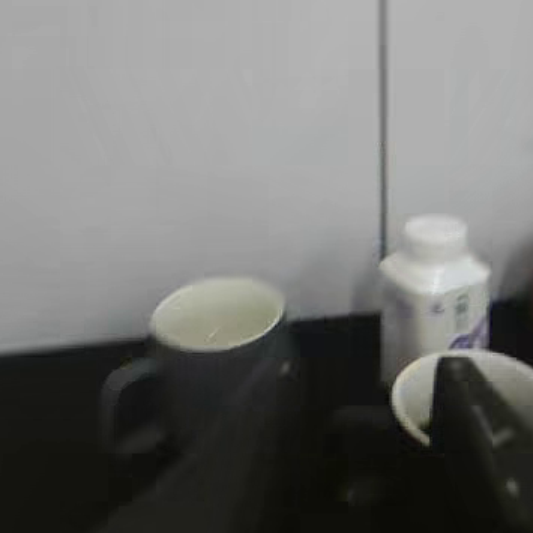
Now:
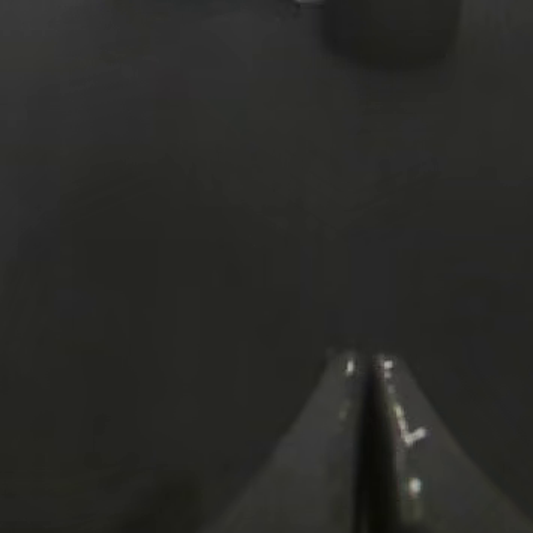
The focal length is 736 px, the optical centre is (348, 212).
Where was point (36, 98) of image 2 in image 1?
out of view
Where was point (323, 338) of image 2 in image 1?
out of view
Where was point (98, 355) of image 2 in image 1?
out of view
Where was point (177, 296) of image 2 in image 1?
out of view
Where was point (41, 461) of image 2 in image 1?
out of view
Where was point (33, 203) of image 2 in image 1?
out of view
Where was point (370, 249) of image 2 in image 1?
out of view
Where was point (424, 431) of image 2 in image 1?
on the gripper
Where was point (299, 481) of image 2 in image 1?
on the gripper
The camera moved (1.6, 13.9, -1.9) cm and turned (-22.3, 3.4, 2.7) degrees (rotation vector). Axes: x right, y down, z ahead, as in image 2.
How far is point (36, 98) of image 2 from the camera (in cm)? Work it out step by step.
In image 1: out of view, so can't triangulate
Depth ≈ 42.9 cm
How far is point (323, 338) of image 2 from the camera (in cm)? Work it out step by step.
In image 1: out of view, so can't triangulate
Depth ≈ 32.7 cm
